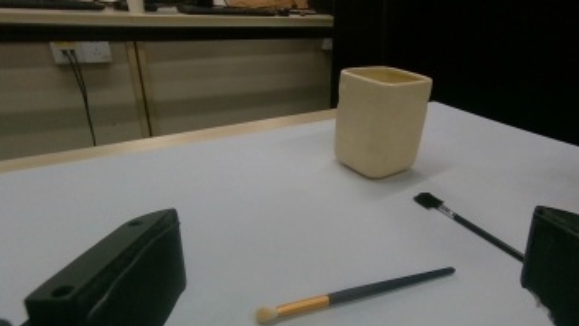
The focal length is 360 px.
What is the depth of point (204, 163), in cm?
42.2
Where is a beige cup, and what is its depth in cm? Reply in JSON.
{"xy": [384, 93], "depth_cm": 35.9}
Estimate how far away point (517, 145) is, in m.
0.550
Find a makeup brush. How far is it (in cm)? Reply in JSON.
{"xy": [323, 300], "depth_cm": 24.1}
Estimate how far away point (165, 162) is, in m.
0.417
